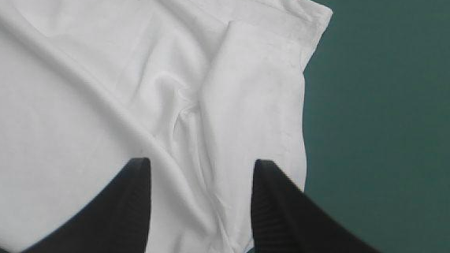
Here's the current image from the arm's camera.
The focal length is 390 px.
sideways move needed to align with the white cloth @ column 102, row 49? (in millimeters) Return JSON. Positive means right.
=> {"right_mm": -95}
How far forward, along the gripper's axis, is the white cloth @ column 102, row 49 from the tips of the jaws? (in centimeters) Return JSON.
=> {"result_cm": 26.5}
